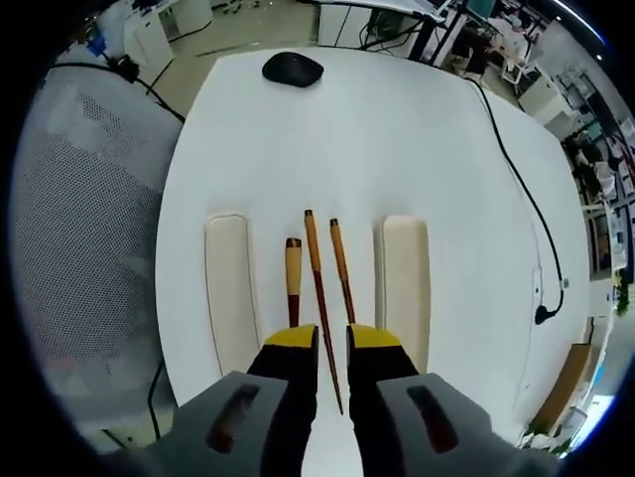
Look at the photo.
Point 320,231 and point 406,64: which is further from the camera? point 406,64
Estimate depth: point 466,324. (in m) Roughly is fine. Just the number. 0.21
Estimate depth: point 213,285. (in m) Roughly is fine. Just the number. 0.20
